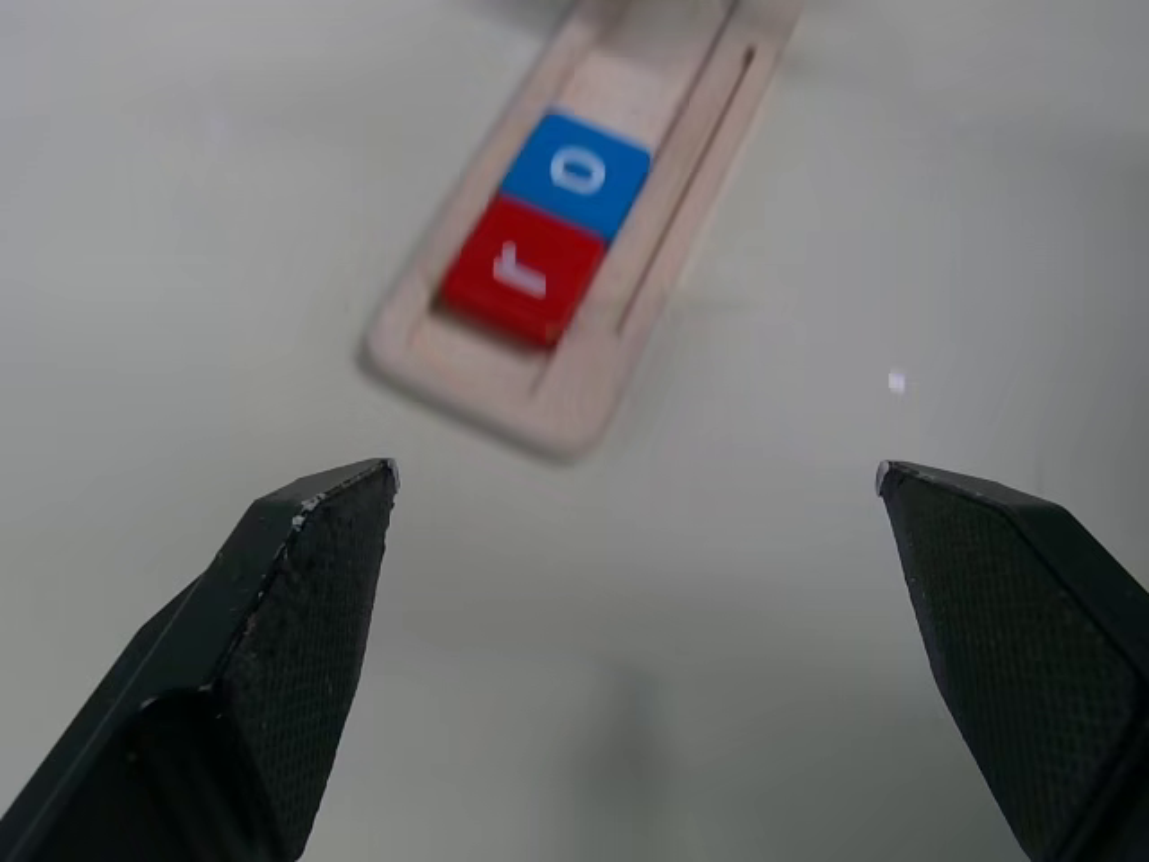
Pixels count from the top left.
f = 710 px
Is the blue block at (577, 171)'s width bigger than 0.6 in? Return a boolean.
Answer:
true
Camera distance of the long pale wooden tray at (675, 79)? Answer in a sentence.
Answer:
The distance from the camera to the long pale wooden tray at (675, 79) is 0.194 m.
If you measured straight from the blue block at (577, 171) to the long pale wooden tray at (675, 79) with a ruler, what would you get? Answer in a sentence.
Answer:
The distance separating the blue block at (577, 171) and the long pale wooden tray at (675, 79) is roughly 0.045 m.
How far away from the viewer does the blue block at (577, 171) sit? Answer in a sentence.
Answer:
The blue block at (577, 171) lies at roughly 0.177 m from the camera.
